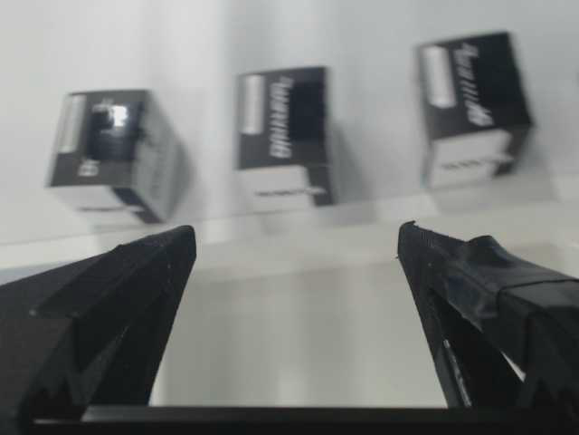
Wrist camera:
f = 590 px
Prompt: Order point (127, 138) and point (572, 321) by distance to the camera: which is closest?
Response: point (572, 321)

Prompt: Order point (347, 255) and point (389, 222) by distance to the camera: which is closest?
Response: point (389, 222)

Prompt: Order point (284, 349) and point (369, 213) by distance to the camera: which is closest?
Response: point (369, 213)

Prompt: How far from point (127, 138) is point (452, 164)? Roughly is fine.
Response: 17 cm

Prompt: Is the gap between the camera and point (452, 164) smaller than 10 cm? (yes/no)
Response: no

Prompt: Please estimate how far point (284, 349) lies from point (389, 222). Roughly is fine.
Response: 12 cm

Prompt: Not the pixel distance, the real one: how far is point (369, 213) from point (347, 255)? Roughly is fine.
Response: 6 cm

